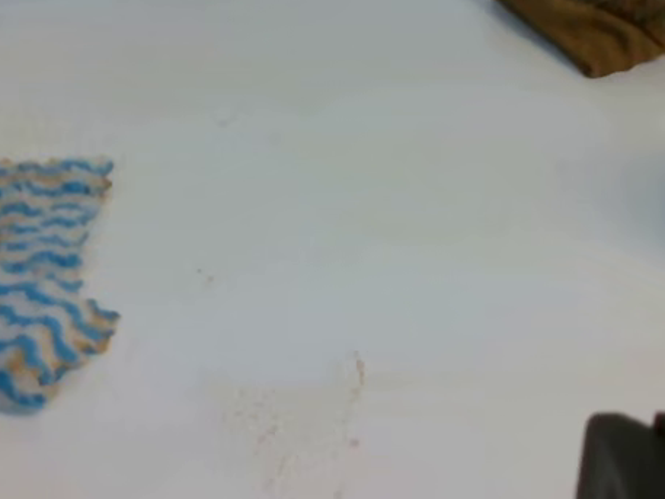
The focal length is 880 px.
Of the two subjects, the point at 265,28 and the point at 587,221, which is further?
the point at 265,28

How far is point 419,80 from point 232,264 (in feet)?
0.550

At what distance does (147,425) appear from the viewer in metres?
0.298

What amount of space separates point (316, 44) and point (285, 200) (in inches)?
5.45

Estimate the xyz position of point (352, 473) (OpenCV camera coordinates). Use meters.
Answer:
(0.006, 0.072, 0.287)

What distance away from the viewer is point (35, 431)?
0.295 m

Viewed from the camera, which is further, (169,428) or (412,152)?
(412,152)

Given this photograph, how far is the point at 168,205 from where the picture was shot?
15.19 inches

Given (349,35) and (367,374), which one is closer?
(367,374)

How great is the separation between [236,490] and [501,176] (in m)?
0.199

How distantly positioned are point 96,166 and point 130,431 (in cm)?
15.3

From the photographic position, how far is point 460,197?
15.56 inches

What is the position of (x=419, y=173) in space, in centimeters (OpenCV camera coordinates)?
(4.0, -3.5, 40.7)

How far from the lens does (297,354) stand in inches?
12.75

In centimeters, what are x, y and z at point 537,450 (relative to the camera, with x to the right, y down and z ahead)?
(6.7, 6.6, 29.7)

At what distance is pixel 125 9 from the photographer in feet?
1.709

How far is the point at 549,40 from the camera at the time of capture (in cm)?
49.4

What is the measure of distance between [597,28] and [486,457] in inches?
10.62

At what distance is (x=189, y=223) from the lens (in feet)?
1.236

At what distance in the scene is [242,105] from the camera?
44.7 cm

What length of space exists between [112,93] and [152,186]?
0.084 m
